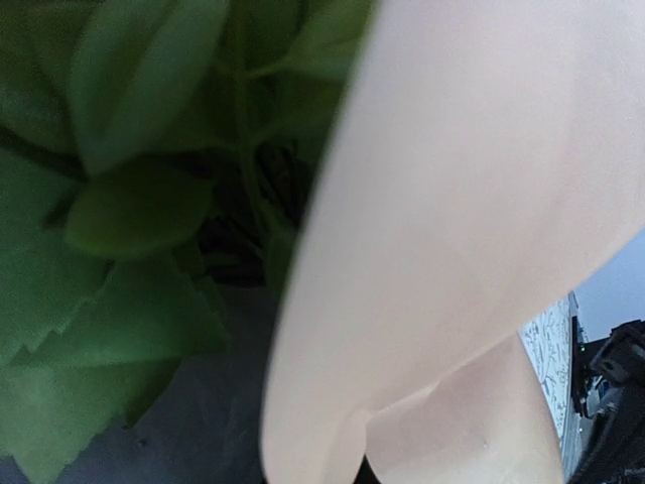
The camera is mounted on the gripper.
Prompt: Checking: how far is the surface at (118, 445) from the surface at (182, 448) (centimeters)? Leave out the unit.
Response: 1.8

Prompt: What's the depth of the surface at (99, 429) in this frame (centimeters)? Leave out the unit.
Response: 6.3

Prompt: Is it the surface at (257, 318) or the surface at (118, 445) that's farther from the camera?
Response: surface at (257, 318)

